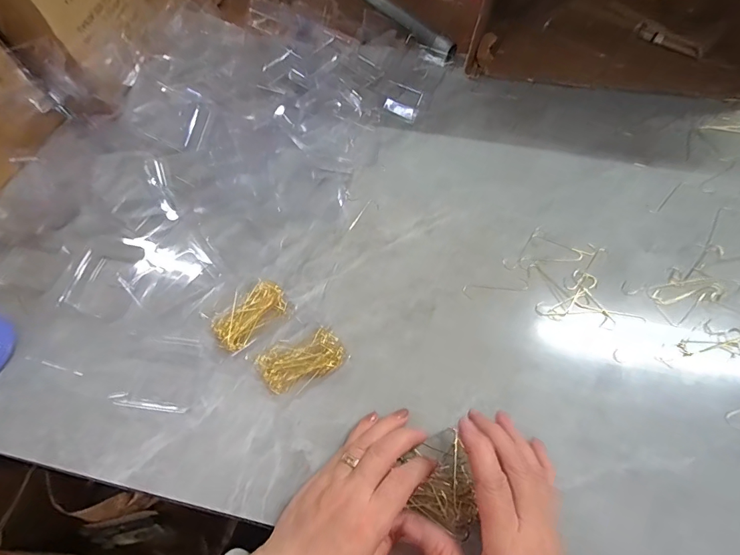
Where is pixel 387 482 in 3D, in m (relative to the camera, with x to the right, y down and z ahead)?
(0.012, 0.141, 0.275)

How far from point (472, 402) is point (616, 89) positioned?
45.5cm

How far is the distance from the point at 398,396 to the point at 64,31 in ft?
1.79

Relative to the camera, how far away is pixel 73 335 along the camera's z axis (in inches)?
15.33

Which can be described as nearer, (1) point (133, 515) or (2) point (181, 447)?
(2) point (181, 447)

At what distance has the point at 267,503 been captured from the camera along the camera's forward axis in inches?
12.17

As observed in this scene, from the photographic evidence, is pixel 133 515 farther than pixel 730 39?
Yes

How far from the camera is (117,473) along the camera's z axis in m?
0.33

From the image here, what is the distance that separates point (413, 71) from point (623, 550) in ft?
1.85

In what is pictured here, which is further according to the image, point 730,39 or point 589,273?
point 730,39

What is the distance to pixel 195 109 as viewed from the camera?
1.548 ft

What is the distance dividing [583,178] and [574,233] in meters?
0.08

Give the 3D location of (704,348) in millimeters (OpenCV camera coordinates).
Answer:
(296, 63, 354)

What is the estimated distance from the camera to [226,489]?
31.6cm

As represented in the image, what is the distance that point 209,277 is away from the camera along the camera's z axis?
1.339ft

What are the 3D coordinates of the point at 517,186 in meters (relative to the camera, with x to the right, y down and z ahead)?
(0.165, -0.102, 0.448)

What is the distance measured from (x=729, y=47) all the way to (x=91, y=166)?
2.729ft

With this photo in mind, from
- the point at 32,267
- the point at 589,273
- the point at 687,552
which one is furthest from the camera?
the point at 32,267

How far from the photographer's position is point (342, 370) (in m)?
0.35

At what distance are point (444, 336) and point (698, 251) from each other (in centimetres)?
27.5

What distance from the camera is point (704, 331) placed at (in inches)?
14.21

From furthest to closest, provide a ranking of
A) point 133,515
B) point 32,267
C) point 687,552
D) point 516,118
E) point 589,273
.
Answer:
point 133,515 → point 516,118 → point 32,267 → point 589,273 → point 687,552

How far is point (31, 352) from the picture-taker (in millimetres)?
383
